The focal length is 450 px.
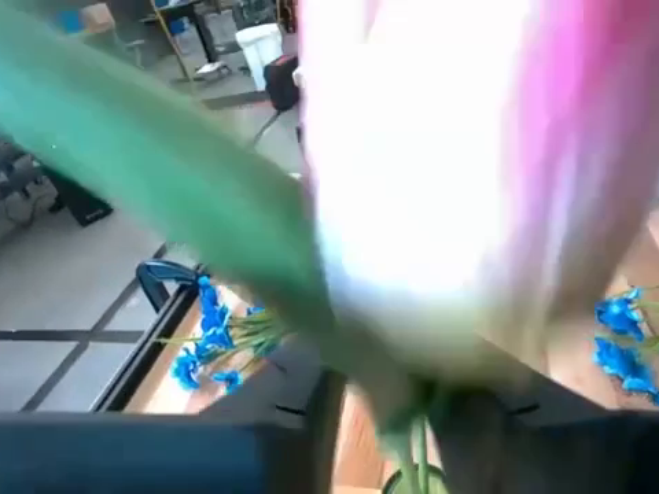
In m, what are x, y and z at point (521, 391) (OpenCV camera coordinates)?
(0.028, 0.021, 0.064)

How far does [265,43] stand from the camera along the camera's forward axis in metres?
4.58

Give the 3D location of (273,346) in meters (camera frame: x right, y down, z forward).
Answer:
(-0.056, 0.102, 0.456)

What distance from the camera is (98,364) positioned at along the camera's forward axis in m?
1.90

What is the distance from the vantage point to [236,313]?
534mm

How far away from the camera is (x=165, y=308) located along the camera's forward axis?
0.56 meters

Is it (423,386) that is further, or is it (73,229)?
(73,229)

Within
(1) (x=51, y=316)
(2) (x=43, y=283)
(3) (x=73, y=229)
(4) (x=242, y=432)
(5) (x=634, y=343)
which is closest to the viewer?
(4) (x=242, y=432)

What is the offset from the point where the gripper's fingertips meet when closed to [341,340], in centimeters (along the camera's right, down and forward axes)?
(-1.2, -0.4, -3.3)

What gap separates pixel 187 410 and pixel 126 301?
2.02 m

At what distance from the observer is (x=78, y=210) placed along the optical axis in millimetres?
3175

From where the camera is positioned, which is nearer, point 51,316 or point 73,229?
point 51,316

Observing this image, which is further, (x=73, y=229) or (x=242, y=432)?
(x=73, y=229)

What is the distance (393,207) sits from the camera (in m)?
0.06

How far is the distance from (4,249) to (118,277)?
1.29 meters

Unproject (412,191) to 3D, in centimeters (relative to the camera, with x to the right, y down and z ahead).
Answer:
(1.2, -0.8, 6.2)

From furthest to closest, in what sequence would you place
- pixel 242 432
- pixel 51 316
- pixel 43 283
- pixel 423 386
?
pixel 43 283
pixel 51 316
pixel 423 386
pixel 242 432

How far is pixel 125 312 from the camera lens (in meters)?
2.17

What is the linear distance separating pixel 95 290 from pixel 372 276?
2.67m

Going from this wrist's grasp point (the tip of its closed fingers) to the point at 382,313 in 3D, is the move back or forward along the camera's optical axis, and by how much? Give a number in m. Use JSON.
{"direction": "back", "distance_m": 0.037}

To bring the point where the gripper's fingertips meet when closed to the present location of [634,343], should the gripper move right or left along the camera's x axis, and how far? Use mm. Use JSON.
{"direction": "right", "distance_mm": 246}

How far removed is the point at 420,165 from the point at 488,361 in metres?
0.03

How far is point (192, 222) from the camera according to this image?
0.07 metres

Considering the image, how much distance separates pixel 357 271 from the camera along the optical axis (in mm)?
69

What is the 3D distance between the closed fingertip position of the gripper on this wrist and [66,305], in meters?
2.65

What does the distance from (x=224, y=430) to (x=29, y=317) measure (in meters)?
2.79

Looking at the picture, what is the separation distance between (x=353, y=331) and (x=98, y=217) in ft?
11.73
